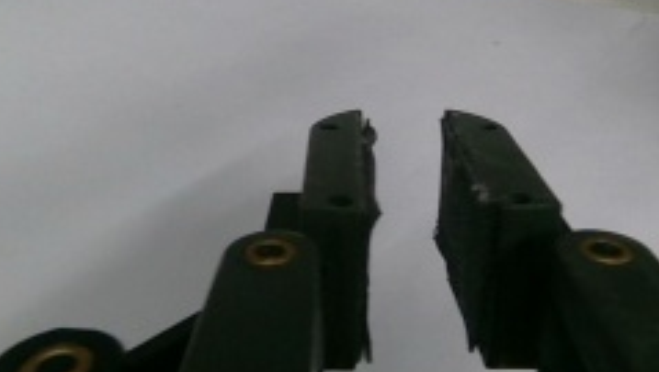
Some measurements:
Operator: what depth is the spot at pixel column 596, row 163 at
Robot: Depth: 6.3in.
Operator: what depth is the spot at pixel column 147, row 23 at
Robot: Depth: 5.9in.
Operator: what depth is the spot at pixel column 78, row 70 at
Robot: Depth: 5.7in.
